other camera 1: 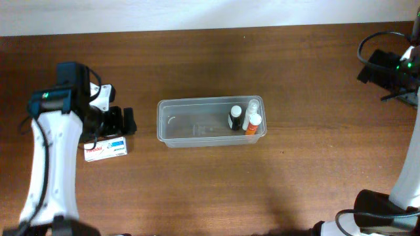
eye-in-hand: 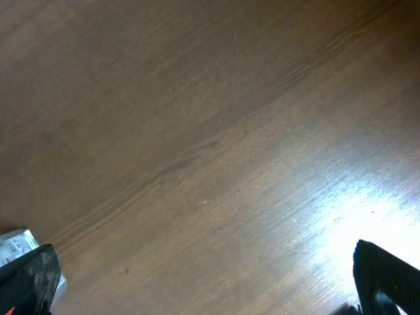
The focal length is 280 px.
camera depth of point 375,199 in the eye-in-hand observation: 43.1 cm
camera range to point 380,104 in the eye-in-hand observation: 43.1 cm
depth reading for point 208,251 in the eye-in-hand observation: 41.8 cm
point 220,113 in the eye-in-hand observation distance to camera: 41.7 cm
